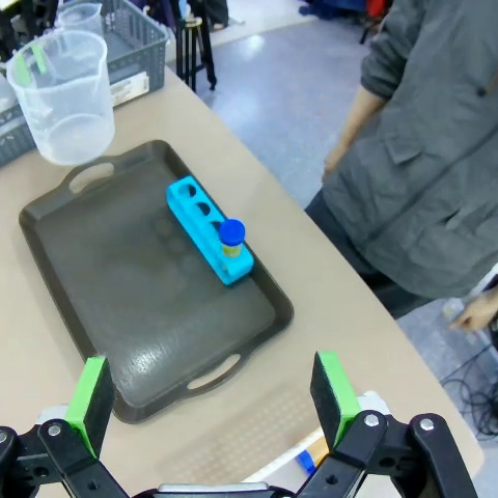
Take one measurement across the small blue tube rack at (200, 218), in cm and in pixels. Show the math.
True size ≈ 17.5 cm
Edge pixels: (175, 182), (243, 276)
Apparent size = √((243 − 175)² + (276 − 182)²) = 116 px
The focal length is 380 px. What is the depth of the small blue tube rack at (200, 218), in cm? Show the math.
Distance from the camera = focal length × true size ÷ apparent size = 380 × 17.5 ÷ 116 = 57.3 cm
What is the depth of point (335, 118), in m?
1.956
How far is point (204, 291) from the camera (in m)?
0.550
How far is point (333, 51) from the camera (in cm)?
224.7
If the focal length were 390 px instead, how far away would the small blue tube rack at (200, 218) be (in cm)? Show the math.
Distance from the camera = focal length × true size ÷ apparent size = 390 × 17.5 ÷ 116 = 58.8 cm
